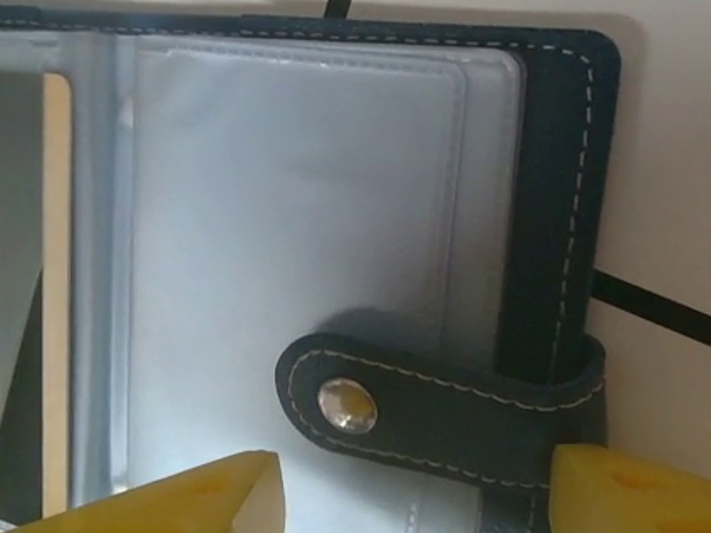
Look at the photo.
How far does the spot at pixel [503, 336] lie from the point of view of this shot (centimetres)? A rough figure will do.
I'd say 9 centimetres.
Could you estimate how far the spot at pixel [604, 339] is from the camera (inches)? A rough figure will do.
4 inches or so.
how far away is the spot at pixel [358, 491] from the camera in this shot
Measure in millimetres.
That's 106 millimetres.
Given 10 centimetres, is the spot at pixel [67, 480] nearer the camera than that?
No
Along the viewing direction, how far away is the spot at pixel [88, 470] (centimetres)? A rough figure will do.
Maybe 13 centimetres.
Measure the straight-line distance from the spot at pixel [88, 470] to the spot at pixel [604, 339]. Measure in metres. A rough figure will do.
Looks like 0.10 metres.
